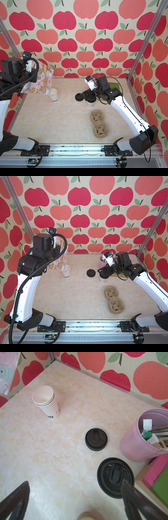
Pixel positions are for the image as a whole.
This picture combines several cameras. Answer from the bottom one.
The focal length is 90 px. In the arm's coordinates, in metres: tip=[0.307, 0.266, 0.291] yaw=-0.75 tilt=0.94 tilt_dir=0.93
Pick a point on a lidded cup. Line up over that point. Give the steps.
Lidded cup: pixel (109, 472)
Going straight down, the gripper lands at: (85, 484)
Error right in the picture ≈ 0.065 m
Error up in the picture ≈ 0.027 m
Picture right, in the arm's axes = (cos(yaw), sin(yaw)) = (cos(-0.75), sin(-0.75)) = (0.732, -0.682)
Picture up, in the arm's axes = (-sin(yaw), cos(yaw)) = (0.682, 0.732)
Move = error right × picture right + error up × picture up = 0.065 × (0.732, -0.682) + 0.027 × (0.682, 0.732) = (0.066, -0.025) m
Goal = tip + move = (0.307, 0.266) + (0.066, -0.025) = (0.373, 0.241) m
Distance to move = √(0.066² + (-0.025)²) = 0.071 m
Lined up before the move (within 0.02 m)? 0.071 ≥ 0.02, so no
